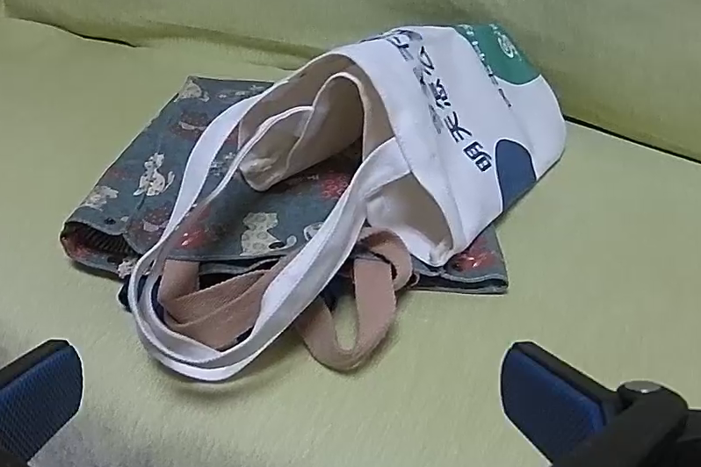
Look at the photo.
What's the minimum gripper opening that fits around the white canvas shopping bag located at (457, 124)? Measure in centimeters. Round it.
17 centimeters
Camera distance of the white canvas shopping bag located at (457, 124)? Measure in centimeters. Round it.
53 centimeters
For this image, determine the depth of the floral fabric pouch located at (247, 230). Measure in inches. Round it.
19 inches
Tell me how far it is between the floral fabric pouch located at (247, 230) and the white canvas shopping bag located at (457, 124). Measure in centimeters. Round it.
19 centimeters
